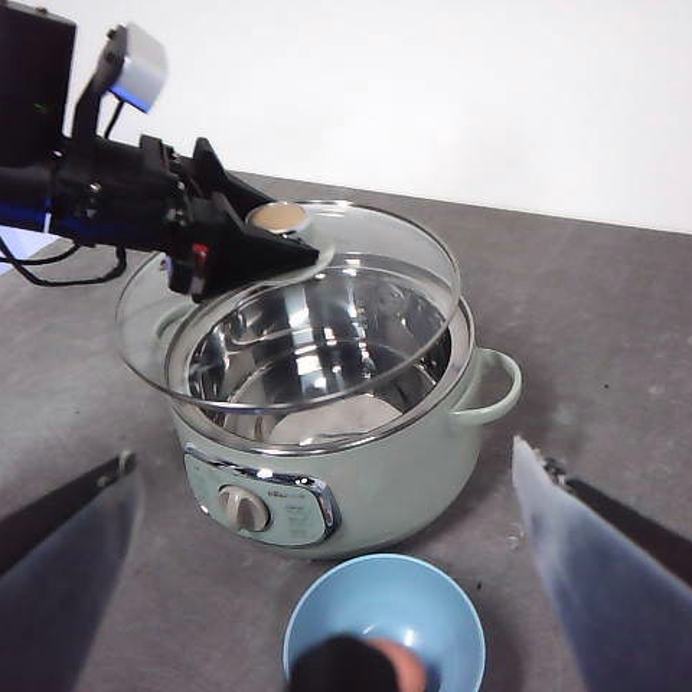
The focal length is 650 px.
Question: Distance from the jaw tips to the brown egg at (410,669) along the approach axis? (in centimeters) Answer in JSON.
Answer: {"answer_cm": 17.9}

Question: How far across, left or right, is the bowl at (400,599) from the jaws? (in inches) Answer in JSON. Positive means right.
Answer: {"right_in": 1.8}

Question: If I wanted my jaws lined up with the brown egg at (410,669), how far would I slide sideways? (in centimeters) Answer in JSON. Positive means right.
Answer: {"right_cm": 4.7}

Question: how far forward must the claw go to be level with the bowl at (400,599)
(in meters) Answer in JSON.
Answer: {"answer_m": 0.230}

